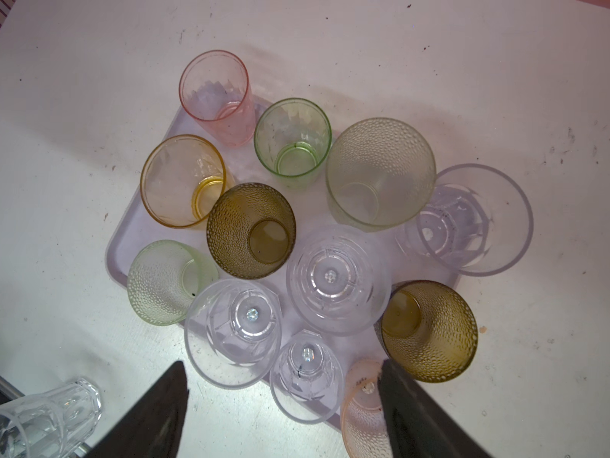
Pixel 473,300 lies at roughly 12 in from the camera.
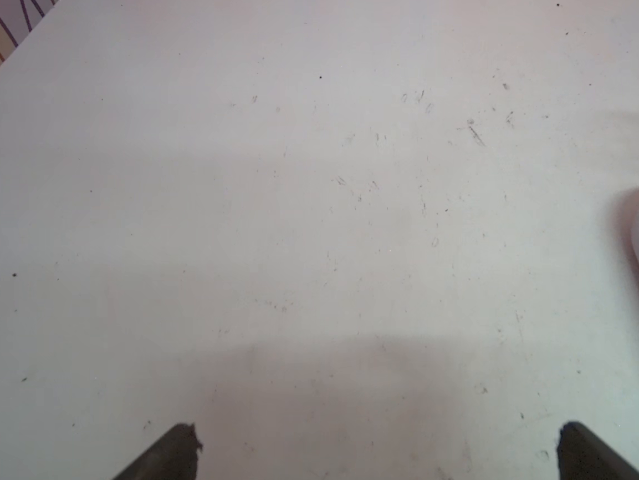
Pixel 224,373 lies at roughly 6 in from the camera.
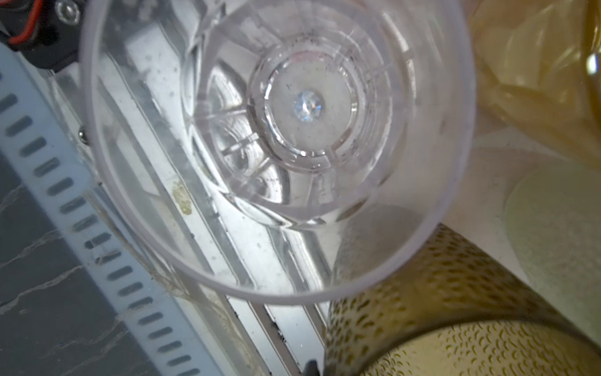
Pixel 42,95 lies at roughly 6 in from the camera.
